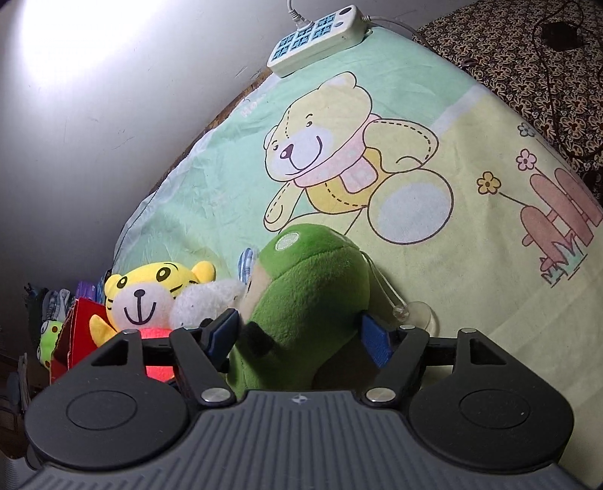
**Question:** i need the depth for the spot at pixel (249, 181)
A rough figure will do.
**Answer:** Estimated at 33 centimeters.

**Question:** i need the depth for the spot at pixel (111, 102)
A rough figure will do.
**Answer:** Estimated at 42 centimeters.

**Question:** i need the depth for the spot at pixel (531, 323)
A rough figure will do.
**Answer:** Estimated at 11 centimeters.

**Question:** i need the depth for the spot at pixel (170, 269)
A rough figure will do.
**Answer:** Estimated at 28 centimeters.

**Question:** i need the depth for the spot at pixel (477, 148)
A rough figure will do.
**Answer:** Estimated at 17 centimeters.

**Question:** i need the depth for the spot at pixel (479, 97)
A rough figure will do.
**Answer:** Estimated at 18 centimeters.

